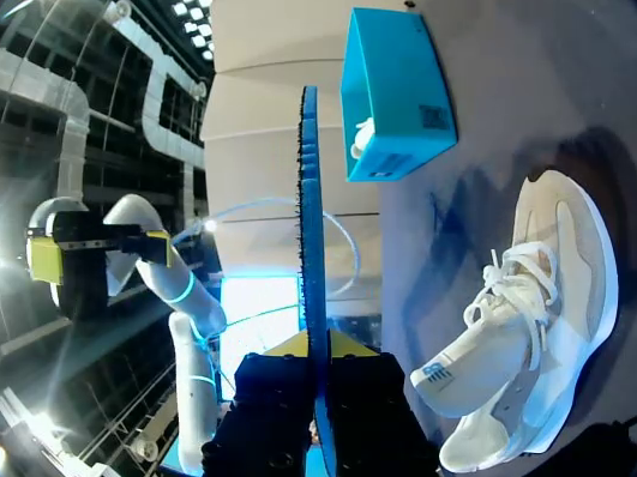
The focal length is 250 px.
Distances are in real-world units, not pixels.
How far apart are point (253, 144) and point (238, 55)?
3.156 feet

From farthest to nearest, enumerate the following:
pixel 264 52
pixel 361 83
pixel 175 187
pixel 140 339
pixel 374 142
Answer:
pixel 175 187, pixel 140 339, pixel 264 52, pixel 361 83, pixel 374 142

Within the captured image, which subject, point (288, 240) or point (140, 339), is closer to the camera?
point (288, 240)

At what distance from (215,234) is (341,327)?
1.417m

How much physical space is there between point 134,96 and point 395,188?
6414 millimetres

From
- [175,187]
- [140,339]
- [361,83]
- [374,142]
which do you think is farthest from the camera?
[175,187]

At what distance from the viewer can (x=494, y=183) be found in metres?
0.261

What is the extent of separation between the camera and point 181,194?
20.869 feet

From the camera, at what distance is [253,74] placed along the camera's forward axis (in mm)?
1818

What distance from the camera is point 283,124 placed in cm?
170.9

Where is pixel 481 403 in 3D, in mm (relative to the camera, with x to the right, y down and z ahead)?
(96, 98, 102)

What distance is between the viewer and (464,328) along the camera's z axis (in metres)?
0.343

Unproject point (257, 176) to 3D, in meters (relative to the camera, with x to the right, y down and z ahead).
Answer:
(-0.467, -0.471, 1.850)

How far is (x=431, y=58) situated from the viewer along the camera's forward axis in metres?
0.327

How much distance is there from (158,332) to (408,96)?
7314 mm

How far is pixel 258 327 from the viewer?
1.846 metres

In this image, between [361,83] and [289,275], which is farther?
[289,275]

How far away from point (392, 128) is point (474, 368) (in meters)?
0.322

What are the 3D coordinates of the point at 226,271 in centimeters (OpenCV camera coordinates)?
(-81.9, 29.3, 212.3)

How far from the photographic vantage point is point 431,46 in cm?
32.7

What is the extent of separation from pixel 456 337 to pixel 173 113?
7.478 metres

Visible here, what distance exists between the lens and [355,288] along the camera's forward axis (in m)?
2.088

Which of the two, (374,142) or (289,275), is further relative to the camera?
(289,275)
